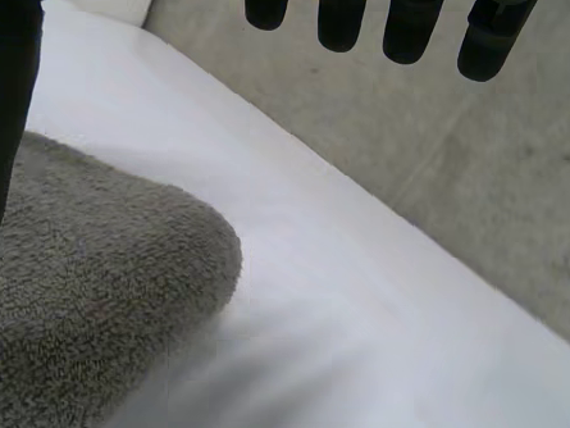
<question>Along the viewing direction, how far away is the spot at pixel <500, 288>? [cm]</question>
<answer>63.2cm</answer>
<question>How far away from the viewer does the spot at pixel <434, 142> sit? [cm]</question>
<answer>66.4cm</answer>
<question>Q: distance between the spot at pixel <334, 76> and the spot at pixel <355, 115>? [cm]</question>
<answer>6.6cm</answer>
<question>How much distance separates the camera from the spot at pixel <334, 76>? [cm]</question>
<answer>73.2cm</answer>
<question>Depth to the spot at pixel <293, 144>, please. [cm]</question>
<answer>73.3cm</answer>
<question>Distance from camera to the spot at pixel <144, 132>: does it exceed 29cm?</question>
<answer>Yes</answer>
